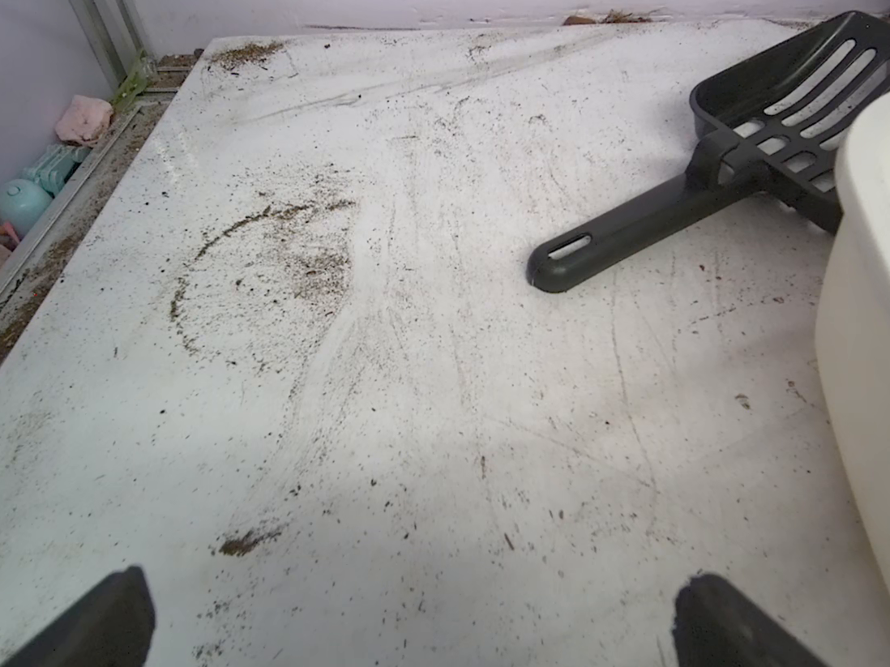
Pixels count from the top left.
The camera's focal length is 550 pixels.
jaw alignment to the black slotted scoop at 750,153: Right: 5.8 inches / up: 1.2 inches.
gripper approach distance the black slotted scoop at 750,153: 7.2 inches.
